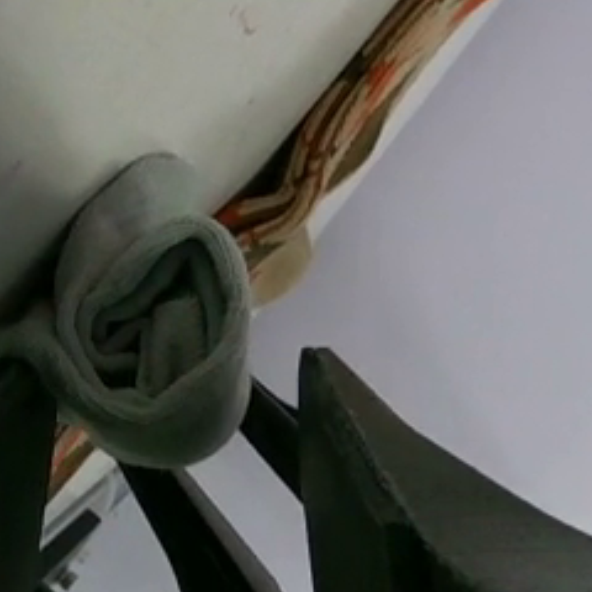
1. Splitting the image with a vertical line between the rolled grey sock at (151, 314) and the argyle sock at (415, 43), is the rolled grey sock at (151, 314) in the left or right part?
left
2. With two side-by-side cameras at this spot, which would have the smaller pixel offset between views: the argyle sock at (415, 43) or the rolled grey sock at (151, 314)?
the argyle sock
3. To make the argyle sock at (415, 43) bump the rolled grey sock at (151, 314) by a sideways shove, should the shove go rightward or leftward, as the camera sees it?
leftward
4. With y measured downward from the top of the image, whose center has the lower y number, the argyle sock at (415, 43) or the rolled grey sock at (151, 314)?
the argyle sock
5. In a depth map from this camera where larger values mean farther, would the rolled grey sock at (151, 314) have a smaller value than the argyle sock at (415, 43)?
yes
